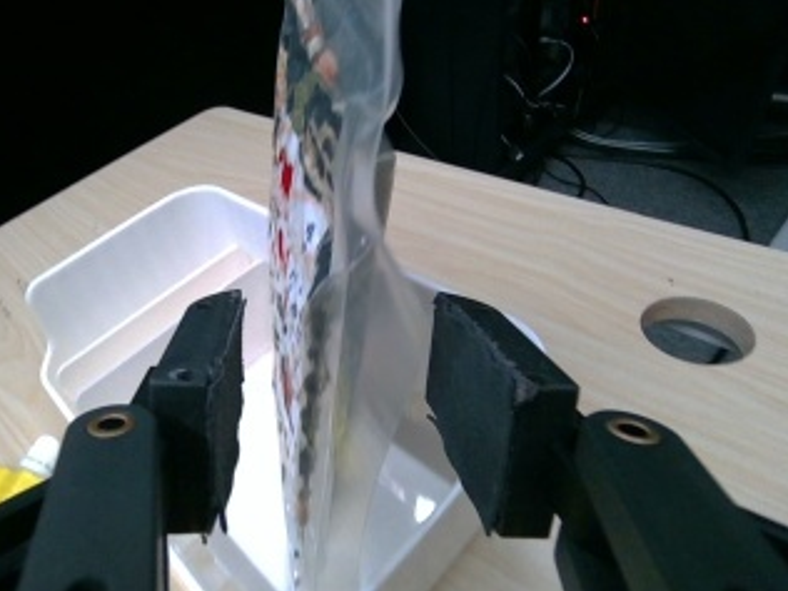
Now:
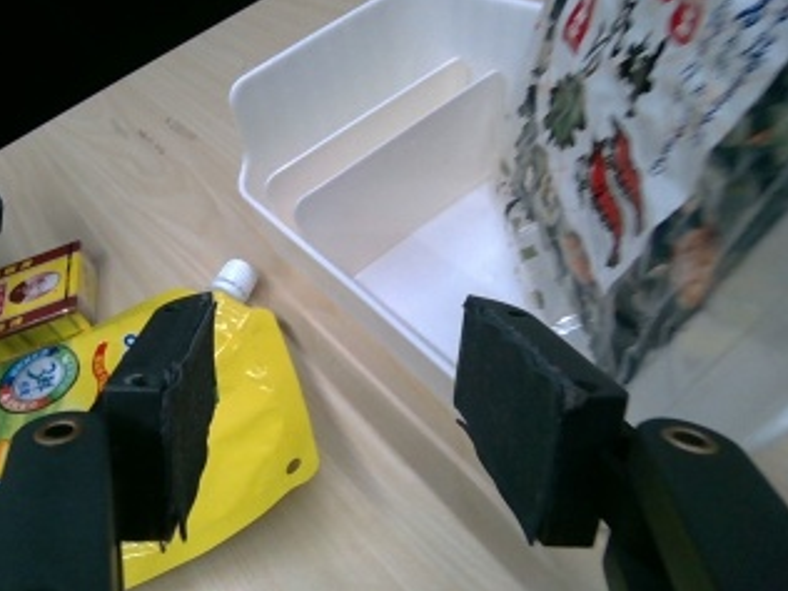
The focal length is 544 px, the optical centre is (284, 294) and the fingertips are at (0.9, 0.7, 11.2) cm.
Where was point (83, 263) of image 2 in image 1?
out of view
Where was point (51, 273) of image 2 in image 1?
out of view
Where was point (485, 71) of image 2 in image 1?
[257, 257]
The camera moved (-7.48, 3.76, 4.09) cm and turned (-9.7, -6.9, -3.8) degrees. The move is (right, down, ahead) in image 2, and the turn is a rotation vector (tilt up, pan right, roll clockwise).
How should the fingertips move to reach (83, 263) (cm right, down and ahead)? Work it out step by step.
Match in image 1: out of view, so can't triangulate
Depth by eye ≈ 32.4 cm
Right of the camera = (x − centre x) × depth / focal length = (83 − 284) × 32.4 / 544 = -12.0 cm
Down from the camera = (y − centre y) × depth / focal length = (263 − 294) × 32.4 / 544 = -1.8 cm
From the fingertips = (right, down, depth) − fingertips = (-12.0, -1.8, 32.4) − (0.9, 0.7, 11.2) = (-12.9, -2.5, 21.2) cm
If I closed now, would that point be between the fingertips? no
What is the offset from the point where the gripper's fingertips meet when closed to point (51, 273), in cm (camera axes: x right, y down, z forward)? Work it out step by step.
Match in image 1: out of view, so can't triangulate
Depth by eye ≈ 31.7 cm
Right of the camera = (x − centre x) × depth / focal length = (51 − 284) × 31.7 / 544 = -13.6 cm
Down from the camera = (y − centre y) × depth / focal length = (273 − 294) × 31.7 / 544 = -1.2 cm
From the fingertips = (right, down, depth) − fingertips = (-13.6, -1.2, 31.7) − (0.9, 0.7, 11.2) = (-14.5, -1.9, 20.5) cm
If I closed now, would that point be between the fingertips? no
